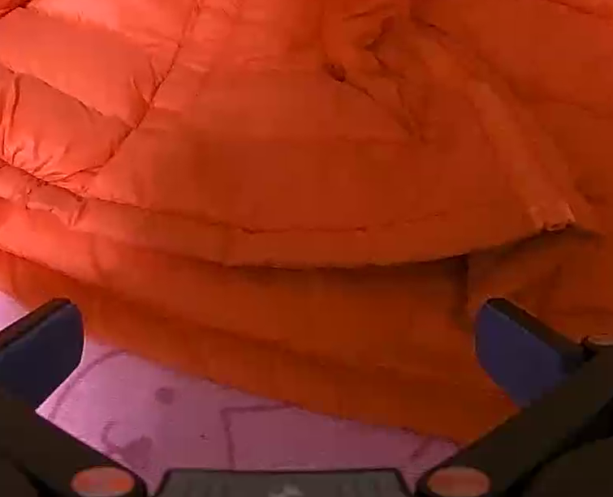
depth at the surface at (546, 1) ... 24.2 cm
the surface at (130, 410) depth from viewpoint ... 17.7 cm
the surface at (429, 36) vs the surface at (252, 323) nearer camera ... The surface at (252, 323)
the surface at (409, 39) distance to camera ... 24.5 cm
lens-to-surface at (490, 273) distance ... 18.0 cm
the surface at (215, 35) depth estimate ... 26.8 cm
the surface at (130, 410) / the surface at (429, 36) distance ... 18.9 cm
